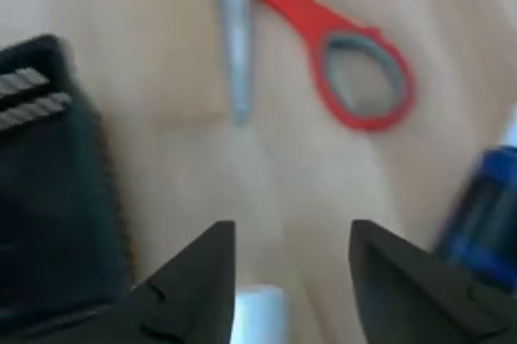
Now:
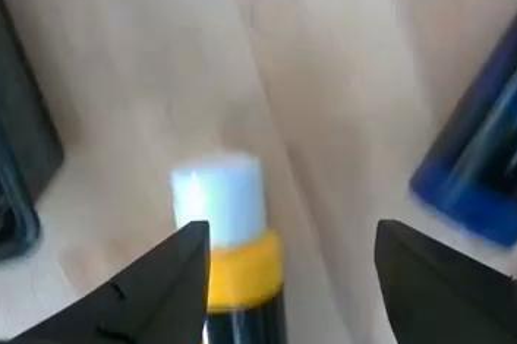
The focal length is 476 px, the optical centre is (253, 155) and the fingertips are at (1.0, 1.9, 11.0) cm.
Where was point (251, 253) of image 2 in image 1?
out of view
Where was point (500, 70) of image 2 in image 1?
[453, 225]
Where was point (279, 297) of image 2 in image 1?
out of view
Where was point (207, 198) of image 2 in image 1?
[246, 315]
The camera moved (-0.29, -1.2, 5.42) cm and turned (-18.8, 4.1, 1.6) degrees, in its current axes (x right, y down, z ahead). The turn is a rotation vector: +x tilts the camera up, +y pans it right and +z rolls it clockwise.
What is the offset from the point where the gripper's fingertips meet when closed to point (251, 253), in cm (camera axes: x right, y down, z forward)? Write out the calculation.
In image 1: out of view, so can't triangulate
Depth ≈ 12.9 cm
Right of the camera = (x - centre x) · depth / focal length = (251 - 253) · 12.9 / 476 = -0.1 cm
Down from the camera = (y - centre y) · depth / focal length = (253 - 155) · 12.9 / 476 = 2.7 cm
From the fingertips = (right, down, depth) - fingertips = (-0.1, 2.7, 12.9) - (1.0, 1.9, 11.0) = (-1.1, 0.8, 1.9) cm
Between the fingers? no
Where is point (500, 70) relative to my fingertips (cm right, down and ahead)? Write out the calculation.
In image 1: (453, 225)
Lens distortion: small
With the camera's turn undone = (453, 225) rotated by (18.8, -4.1, -1.6) degrees = (415, 62)
Parallax in x = 415 - 500 = -85 px
Pixels from centre = 415 - 253 = 162 px
Depth = (focal length · move right - pixels from centre · move ahead) / parallax = (476 · (-0.29) - 162 · 5.42) / (-85) = (-138.04 - 878.04) / (-85) = -1016.08 / (-85) = 12.0 cm
Right of the camera = (x - centre x) · depth / focal length = (500 - 253) · 12.0 / 476 = 6.2 cm
Down from the camera = (y - centre y) · depth / focal length = (70 - 155) · 12.0 / 476 = -2.1 cm
From the fingertips = (right, down, depth) - fingertips = (6.2, -2.1, 12.0) - (1.0, 1.9, 11.0) = (5.2, -4.0, 1.0) cm
Between the fingers? no
